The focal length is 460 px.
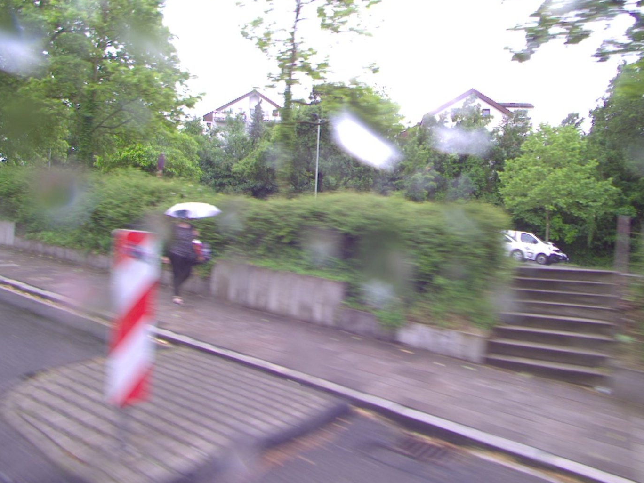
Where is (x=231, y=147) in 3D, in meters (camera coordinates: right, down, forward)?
(-12.01, -12.17, 62.78)

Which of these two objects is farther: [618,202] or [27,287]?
[618,202]

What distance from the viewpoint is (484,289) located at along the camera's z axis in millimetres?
7306

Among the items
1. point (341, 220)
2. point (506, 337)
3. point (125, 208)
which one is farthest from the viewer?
point (125, 208)

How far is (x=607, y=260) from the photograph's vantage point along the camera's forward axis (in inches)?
1699

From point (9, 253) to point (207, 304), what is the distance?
7.88 metres

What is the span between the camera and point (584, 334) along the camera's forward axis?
626cm

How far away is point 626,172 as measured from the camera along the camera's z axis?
4436 cm

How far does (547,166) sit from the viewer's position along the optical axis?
37.3 meters

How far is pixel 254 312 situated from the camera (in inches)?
318

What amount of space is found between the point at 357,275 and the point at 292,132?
13.8 feet

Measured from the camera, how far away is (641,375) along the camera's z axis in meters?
5.13

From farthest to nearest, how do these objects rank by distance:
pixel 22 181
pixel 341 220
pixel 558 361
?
pixel 22 181 > pixel 341 220 > pixel 558 361

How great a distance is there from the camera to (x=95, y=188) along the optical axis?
1227cm

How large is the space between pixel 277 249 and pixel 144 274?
232 inches

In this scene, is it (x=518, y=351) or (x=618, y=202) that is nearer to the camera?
(x=518, y=351)

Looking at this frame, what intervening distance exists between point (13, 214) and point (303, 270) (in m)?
11.6

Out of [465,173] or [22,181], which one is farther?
[465,173]

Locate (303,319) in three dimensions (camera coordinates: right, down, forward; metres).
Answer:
(-0.31, 1.25, 7.73)

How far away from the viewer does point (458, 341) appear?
6291 mm

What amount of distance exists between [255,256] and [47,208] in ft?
26.0

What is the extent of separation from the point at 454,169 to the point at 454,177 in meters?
0.82

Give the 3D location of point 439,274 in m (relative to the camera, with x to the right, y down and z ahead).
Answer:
(1.84, 0.50, 7.19)
